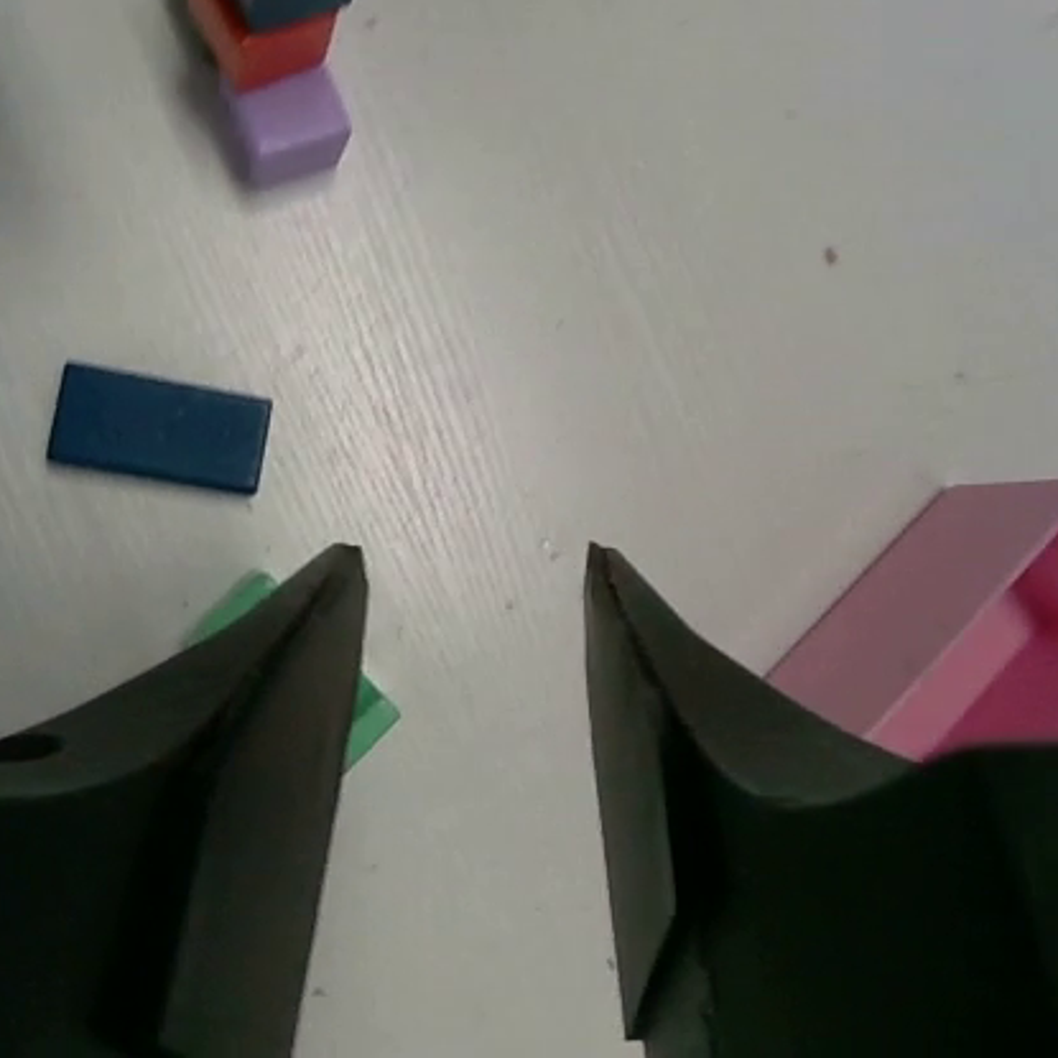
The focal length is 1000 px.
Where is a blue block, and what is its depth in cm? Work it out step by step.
Location: (121, 421)
Opposite edges: (57, 411), (262, 450)
Size in pixels = sqrt((262 - 57)^2 + (450 - 411)^2) = 209 px
True size: about 5.8 cm
Distance = focal length * true size / size in pixels = 1000 * 5.8 / 209 = 27.8 cm
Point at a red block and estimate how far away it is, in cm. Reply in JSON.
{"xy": [256, 57], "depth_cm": 27.0}
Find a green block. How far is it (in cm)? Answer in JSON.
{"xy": [376, 712], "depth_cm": 29.1}
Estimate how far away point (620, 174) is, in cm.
35.5
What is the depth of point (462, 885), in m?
0.325
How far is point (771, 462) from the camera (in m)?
0.367
